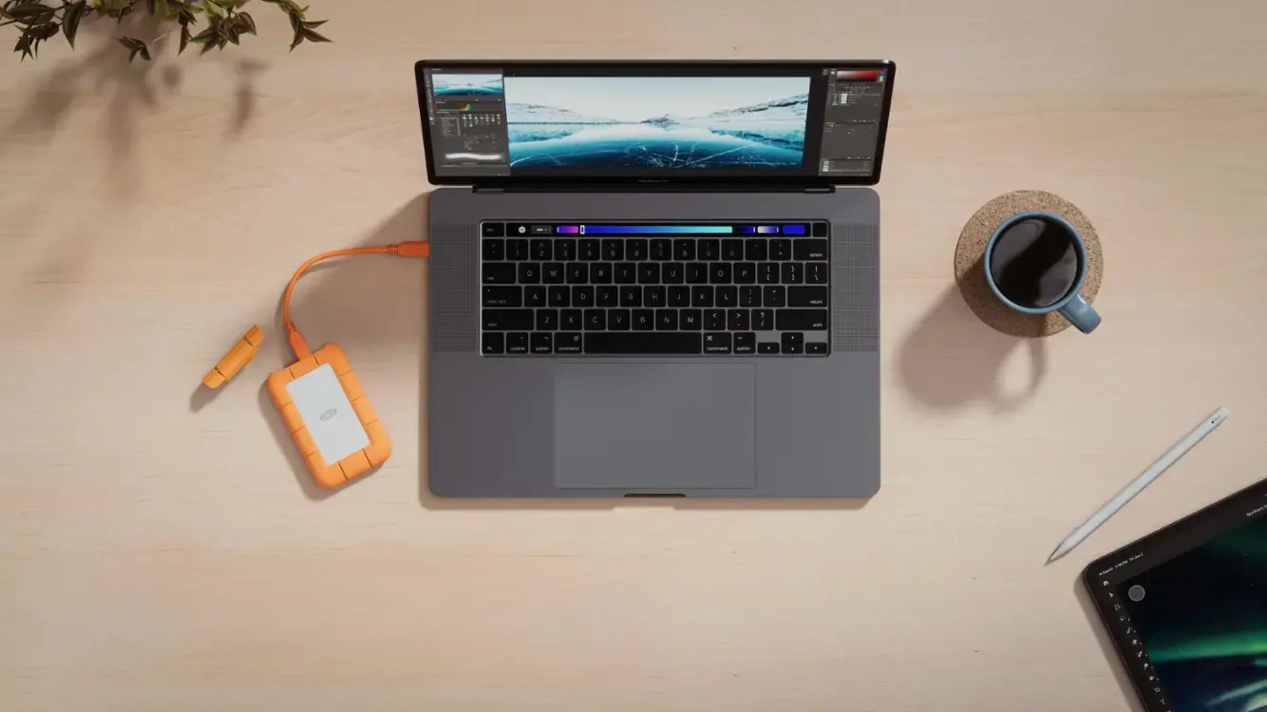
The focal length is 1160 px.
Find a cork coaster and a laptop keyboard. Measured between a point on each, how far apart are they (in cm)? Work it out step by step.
Cork coaster: pixel (977, 256), depth ≈ 94.1 cm
Laptop keyboard: pixel (655, 289), depth ≈ 92.5 cm
Difference across the image ≈ 26.3 cm
Depth difference = 94.1 − 92.5 = 1.6 cm
Total distance = √(difference across the image² + depth difference²) = √(26.3² + 1.6²) = 26.3 cm
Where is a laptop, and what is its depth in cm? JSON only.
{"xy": [651, 276], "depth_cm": 92.5}
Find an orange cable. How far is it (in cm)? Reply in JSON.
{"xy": [290, 288], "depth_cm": 93.7}
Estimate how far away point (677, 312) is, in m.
0.925
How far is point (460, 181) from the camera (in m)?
0.911
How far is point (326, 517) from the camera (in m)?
0.939
